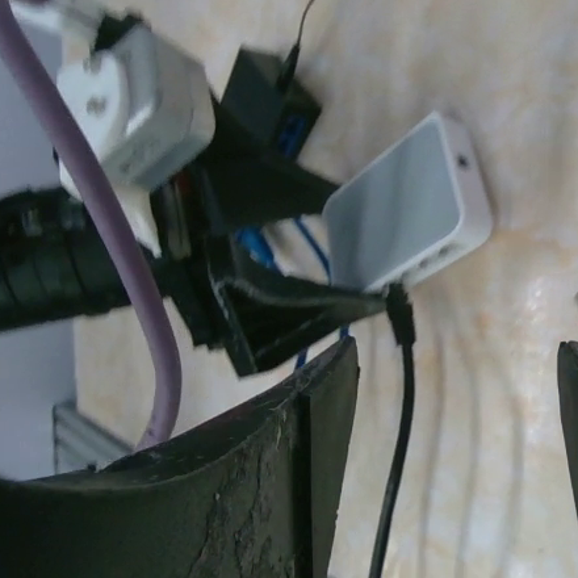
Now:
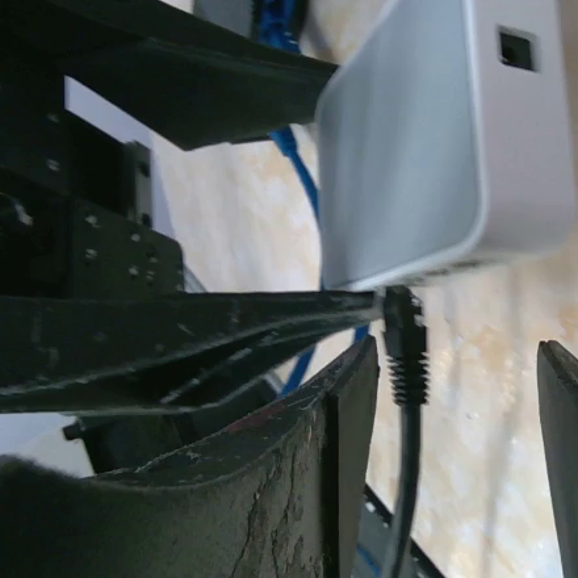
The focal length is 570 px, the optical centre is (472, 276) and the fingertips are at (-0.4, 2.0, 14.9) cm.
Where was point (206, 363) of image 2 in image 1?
[286, 329]
